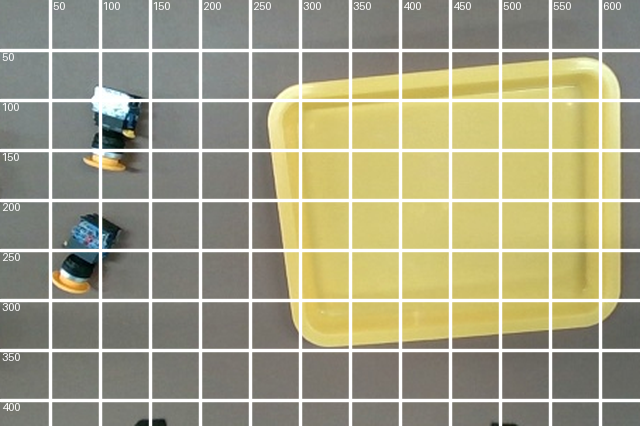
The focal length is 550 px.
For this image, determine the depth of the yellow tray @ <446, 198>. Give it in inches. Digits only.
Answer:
22.0
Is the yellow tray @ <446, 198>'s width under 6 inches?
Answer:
Nope.
